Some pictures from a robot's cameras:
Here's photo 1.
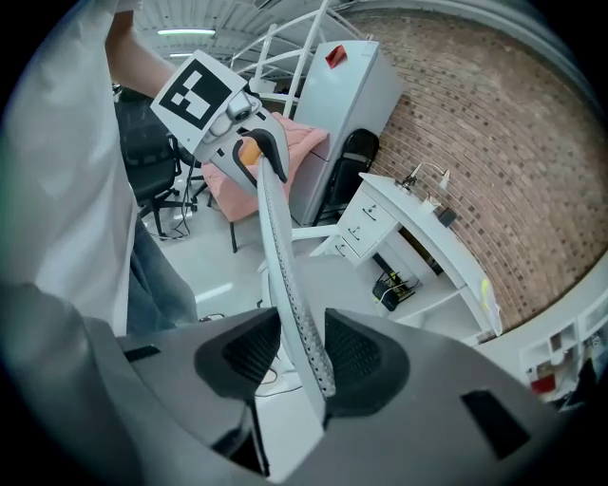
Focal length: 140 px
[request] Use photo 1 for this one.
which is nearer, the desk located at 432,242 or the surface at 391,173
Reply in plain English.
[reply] the desk located at 432,242
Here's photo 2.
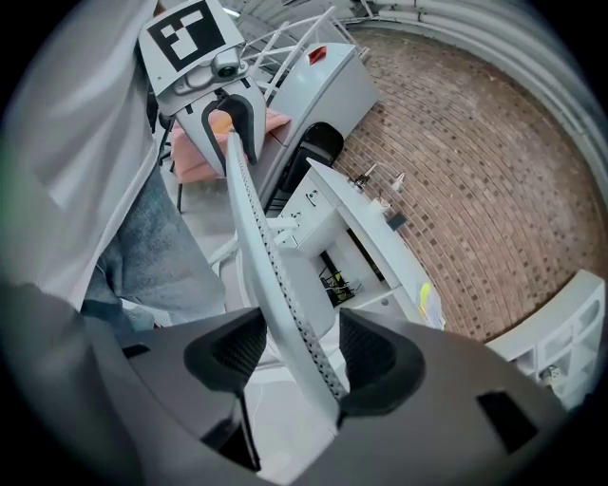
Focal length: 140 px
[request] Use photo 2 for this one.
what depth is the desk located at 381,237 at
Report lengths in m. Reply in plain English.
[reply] Somewhere near 0.672 metres.
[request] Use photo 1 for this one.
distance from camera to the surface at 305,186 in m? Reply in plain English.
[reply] Roughly 1.127 metres from the viewpoint.
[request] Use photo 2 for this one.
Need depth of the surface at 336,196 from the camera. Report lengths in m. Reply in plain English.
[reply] Approximately 0.722 metres.
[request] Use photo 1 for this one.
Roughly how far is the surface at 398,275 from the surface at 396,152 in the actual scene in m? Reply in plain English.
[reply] Roughly 1.123 metres in a straight line.
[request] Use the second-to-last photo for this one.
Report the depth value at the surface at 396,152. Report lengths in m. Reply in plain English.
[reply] Looks like 0.994 metres.
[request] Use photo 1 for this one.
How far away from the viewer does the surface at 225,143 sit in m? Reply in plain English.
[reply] 0.150 metres or so.
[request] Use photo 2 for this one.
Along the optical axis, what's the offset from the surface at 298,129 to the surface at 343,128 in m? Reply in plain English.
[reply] About 0.156 metres further away.
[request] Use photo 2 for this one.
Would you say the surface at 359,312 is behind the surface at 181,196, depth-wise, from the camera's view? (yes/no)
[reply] No.
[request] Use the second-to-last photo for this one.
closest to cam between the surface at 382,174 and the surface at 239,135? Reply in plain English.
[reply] Going with the surface at 239,135.
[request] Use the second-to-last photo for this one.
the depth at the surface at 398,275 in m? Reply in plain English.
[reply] 1.211 metres or so.
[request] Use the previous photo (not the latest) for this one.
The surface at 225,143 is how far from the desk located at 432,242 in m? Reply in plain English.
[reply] 0.842 metres or so.
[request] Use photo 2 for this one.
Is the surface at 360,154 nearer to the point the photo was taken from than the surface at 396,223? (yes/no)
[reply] No.
